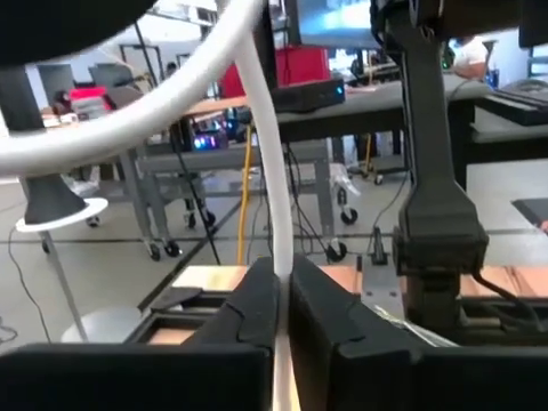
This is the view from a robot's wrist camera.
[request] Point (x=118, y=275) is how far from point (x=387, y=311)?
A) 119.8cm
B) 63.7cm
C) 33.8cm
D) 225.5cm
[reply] D
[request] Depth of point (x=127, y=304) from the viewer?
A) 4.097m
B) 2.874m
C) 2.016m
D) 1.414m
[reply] C
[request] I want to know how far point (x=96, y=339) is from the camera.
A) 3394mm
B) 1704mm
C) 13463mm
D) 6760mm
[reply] B
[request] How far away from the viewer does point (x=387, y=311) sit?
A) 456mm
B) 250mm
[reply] A
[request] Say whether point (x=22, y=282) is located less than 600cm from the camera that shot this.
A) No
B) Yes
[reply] B
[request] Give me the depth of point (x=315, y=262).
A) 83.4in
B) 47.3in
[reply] A
